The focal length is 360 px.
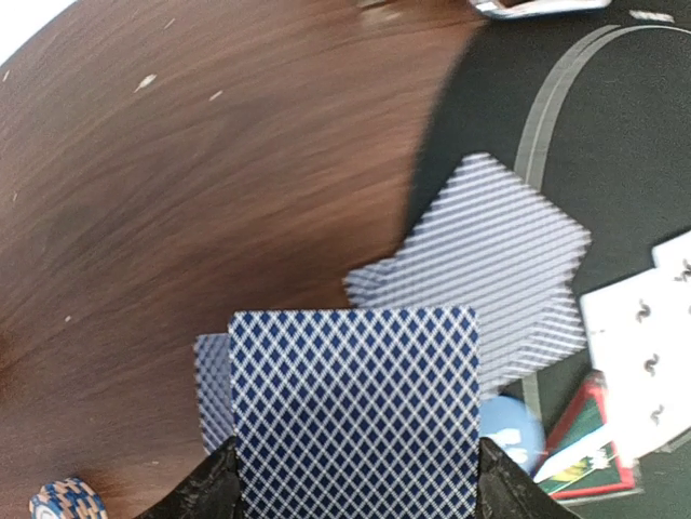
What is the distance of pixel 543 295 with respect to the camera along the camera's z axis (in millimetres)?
134

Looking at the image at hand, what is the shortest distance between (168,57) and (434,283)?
7.69 inches

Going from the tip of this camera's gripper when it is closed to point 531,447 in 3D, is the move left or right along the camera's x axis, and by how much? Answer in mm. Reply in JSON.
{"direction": "right", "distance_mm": 71}

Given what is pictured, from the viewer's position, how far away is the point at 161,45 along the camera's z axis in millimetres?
174

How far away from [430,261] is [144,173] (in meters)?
0.15

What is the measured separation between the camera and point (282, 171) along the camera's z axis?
0.15m

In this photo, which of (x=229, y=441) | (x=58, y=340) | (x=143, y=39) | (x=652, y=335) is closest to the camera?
(x=229, y=441)

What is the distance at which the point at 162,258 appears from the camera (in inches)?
6.07

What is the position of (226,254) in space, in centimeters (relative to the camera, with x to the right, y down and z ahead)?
(-5.6, -0.7, 15.2)

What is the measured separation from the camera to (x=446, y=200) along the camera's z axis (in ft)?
0.47

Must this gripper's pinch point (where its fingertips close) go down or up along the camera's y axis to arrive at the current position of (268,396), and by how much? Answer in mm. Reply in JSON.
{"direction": "up", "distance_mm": 24}

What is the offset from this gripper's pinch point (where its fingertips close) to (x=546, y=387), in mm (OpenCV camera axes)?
(78, -5, 37)

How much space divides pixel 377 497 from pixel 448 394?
28 mm

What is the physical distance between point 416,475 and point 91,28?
1.112 ft

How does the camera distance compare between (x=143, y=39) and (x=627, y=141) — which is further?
(x=143, y=39)

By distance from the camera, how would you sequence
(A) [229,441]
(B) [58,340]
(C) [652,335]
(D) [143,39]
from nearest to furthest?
(A) [229,441] < (C) [652,335] < (B) [58,340] < (D) [143,39]

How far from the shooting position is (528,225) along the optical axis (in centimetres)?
13.9

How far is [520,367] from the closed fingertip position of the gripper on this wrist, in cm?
7.7

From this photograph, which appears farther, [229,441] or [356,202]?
[356,202]

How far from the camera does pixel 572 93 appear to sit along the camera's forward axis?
0.15 metres

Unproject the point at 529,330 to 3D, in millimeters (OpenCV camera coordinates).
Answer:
(70, 24, 133)

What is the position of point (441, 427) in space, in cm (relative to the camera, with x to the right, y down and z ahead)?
(2.0, 3.6, 7.7)

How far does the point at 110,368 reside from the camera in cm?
15.0

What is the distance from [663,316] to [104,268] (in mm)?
276

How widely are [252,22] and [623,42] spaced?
0.22 meters

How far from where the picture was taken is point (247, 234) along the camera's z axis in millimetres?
152
